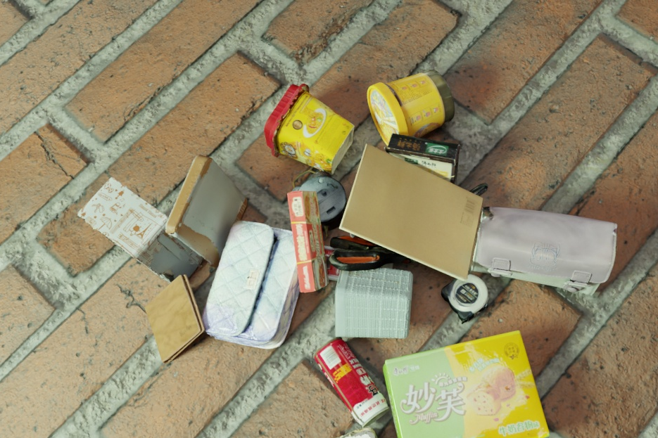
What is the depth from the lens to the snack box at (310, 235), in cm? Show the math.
Opposite edges: (301, 191), (315, 291)
Physical span across the line of sight ≈ 15.8 cm
Span in the image = √((315 − 301)² + (291 − 191)²) = 101 px
Focal length ≈ 650 px
Depth = focal length × physical span / span in the image = 650 × 15.8 / 101 = 101.7 cm
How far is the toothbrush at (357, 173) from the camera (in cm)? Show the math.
Opposite edges: (366, 143), (356, 236)
Physical span across the line of sight ≈ 15.7 cm
Span in the image = √((366 − 356)² + (236 − 143)²) = 94 px
Depth = focal length × physical span / span in the image = 650 × 15.7 / 94 = 108.6 cm
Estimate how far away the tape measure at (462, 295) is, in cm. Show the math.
Opposite edges: (450, 308), (484, 282)
Physical span across the line of sight ≈ 6.7 cm
Span in the image = √((484 − 450)² + (308 − 282)²) = 43 px
Depth = focal length × physical span / span in the image = 650 × 6.7 / 43 = 101.3 cm
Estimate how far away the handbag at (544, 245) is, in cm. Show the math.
Opposite edges: (477, 234), (615, 259)
Physical span across the line of sight ≈ 21.2 cm
Span in the image = √((615 − 477)² + (259 − 234)²) = 140 px
Depth = focal length × physical span / span in the image = 650 × 21.2 / 140 = 98.4 cm
